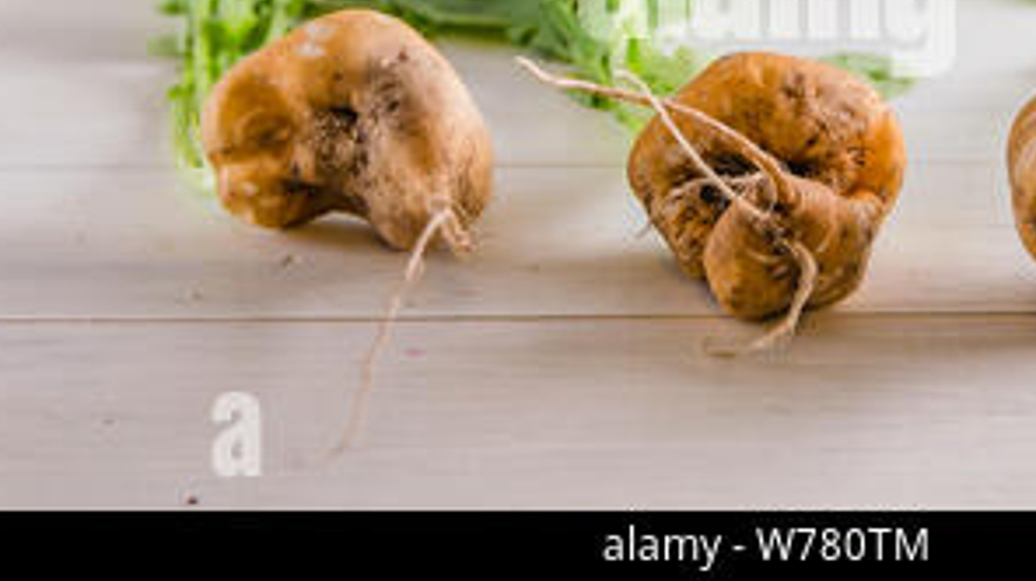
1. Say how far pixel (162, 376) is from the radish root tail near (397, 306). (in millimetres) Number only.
53
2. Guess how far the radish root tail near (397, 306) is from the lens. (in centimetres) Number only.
56.2
